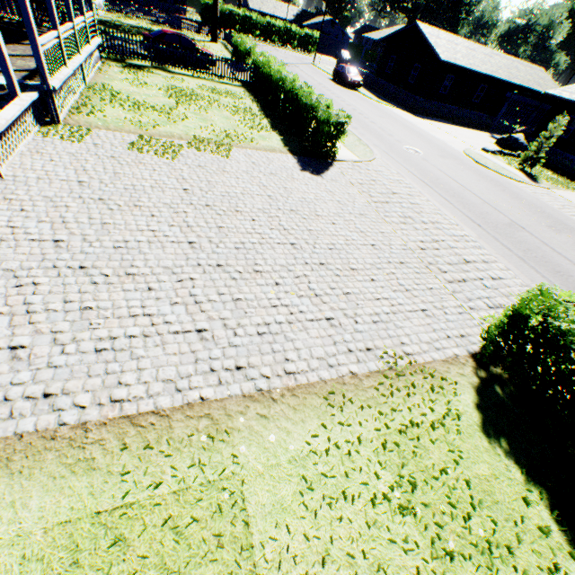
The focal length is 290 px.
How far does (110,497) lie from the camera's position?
3.16m

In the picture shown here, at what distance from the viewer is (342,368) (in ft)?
16.6

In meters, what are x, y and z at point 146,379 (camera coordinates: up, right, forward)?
(-1.33, -2.03, 4.15)

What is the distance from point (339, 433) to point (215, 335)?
2504 millimetres

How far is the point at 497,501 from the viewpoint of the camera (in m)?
4.04

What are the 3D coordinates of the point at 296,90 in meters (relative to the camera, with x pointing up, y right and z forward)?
(9.69, 0.46, 14.13)

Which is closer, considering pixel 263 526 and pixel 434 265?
pixel 263 526

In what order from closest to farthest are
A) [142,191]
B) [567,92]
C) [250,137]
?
[142,191], [250,137], [567,92]

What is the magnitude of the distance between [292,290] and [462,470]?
4108 mm

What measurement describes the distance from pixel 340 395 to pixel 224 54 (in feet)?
116

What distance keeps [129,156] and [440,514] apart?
11.0 meters

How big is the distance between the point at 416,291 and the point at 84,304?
706cm

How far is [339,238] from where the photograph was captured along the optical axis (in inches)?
323

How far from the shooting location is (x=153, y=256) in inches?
235

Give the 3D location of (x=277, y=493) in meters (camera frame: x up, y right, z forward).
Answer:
(-2.53, -0.13, 3.53)

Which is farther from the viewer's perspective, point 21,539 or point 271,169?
point 271,169

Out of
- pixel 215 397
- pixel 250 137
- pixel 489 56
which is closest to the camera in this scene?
pixel 215 397

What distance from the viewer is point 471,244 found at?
9.77m

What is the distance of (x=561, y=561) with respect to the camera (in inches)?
145

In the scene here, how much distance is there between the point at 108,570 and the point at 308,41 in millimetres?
66800

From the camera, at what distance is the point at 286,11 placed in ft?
197

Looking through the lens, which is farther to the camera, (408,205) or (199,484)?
(408,205)

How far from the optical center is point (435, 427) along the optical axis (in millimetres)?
4555
